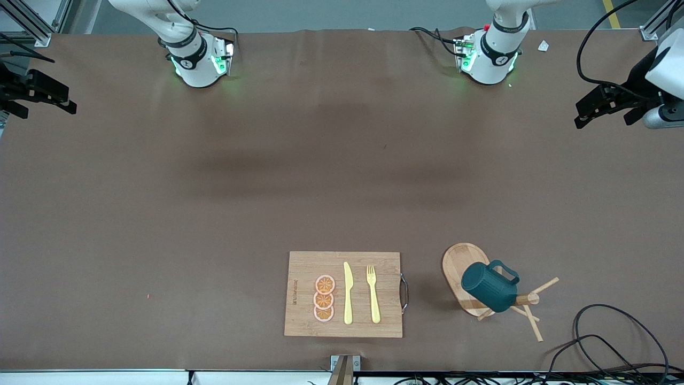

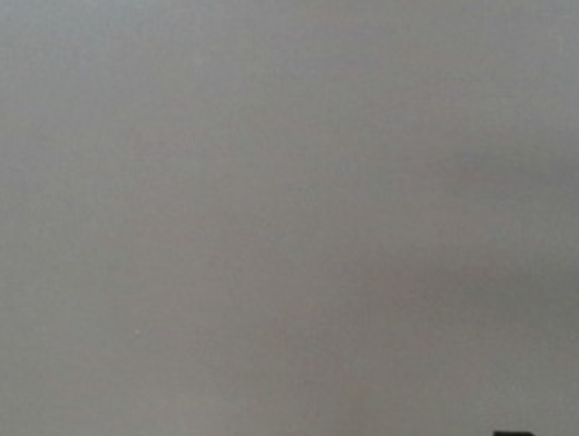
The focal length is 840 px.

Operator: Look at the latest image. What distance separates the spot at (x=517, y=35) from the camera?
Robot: Around 23.7 in.
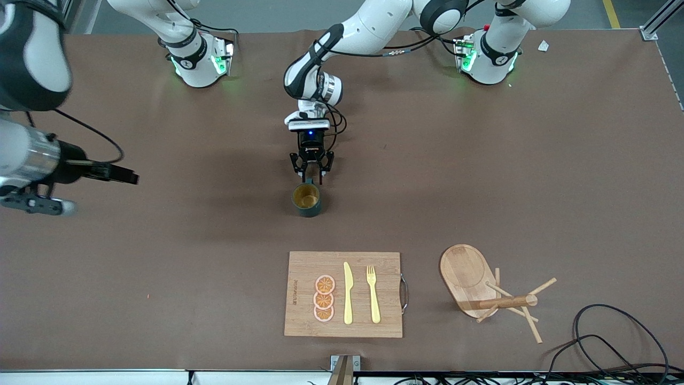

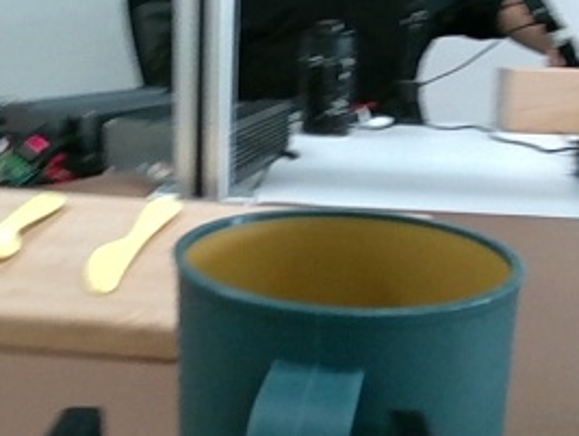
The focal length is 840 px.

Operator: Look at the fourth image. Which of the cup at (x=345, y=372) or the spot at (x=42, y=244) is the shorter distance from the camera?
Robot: The cup at (x=345, y=372) is in front.
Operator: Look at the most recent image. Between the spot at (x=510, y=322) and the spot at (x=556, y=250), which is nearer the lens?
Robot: I'd say the spot at (x=510, y=322).
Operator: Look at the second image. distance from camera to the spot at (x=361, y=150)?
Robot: Roughly 24.5 in.
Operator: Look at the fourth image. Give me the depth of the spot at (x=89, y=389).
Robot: Approximately 13.3 in.
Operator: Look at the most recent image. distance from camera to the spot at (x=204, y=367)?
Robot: Approximately 7.1 in.
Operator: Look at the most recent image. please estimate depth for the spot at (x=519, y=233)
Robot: About 23.3 in from the camera.
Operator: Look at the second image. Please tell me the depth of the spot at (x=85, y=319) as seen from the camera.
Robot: The camera is 25.8 in from the spot at (x=85, y=319).
